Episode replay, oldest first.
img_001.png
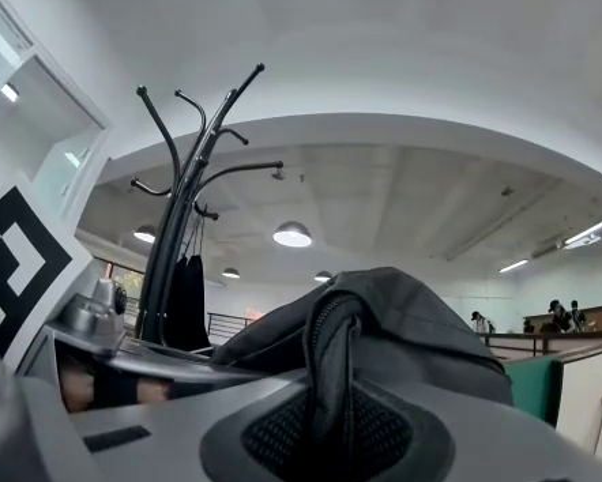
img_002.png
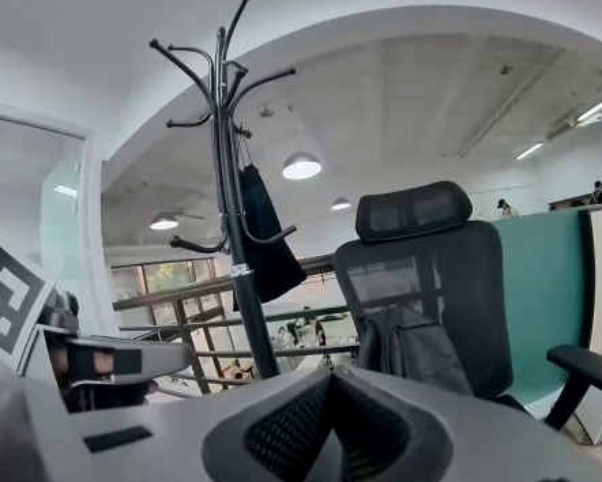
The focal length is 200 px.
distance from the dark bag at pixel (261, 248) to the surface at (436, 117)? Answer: 4.55 meters
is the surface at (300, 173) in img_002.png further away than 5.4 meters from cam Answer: Nope
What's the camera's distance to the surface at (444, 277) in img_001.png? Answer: 4.72 meters
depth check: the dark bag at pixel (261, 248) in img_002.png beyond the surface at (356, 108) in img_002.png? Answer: Nope
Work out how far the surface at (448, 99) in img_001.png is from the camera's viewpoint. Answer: 0.92 meters
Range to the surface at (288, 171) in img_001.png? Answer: 2.98 meters
